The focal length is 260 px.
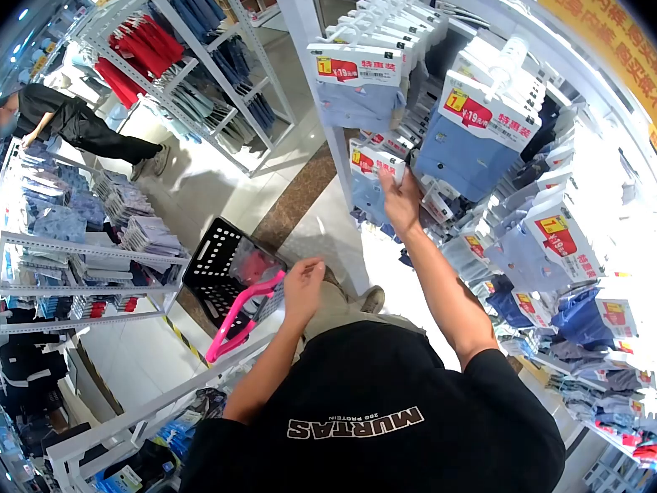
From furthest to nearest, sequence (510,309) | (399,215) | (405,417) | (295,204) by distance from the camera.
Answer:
1. (295,204)
2. (510,309)
3. (399,215)
4. (405,417)

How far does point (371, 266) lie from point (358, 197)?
1.021 meters

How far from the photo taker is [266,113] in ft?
4.777

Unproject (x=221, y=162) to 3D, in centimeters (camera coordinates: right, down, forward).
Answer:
(-87.3, -70.2, 190.0)

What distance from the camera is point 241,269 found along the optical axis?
4.781 ft

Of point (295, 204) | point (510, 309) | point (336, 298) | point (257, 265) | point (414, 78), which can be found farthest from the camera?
point (295, 204)

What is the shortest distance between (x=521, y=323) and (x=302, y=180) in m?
1.507

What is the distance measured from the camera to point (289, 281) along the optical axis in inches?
18.01

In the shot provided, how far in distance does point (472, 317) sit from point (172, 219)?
205.6cm

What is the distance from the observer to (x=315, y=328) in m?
0.646

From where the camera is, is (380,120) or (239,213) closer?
(380,120)

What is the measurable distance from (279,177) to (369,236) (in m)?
0.756

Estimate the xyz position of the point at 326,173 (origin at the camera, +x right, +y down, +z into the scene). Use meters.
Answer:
(-0.016, -0.480, 1.650)

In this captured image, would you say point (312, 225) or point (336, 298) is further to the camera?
point (312, 225)

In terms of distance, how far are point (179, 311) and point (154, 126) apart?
7.245 ft

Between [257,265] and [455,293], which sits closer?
[455,293]

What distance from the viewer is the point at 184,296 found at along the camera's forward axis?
1774mm

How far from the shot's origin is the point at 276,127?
170.1 centimetres

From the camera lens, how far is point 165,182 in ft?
6.351

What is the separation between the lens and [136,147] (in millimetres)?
1999

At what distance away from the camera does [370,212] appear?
590mm

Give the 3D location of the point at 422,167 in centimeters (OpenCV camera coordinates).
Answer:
(14.5, -12.4, 36.6)

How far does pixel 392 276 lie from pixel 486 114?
1370 millimetres
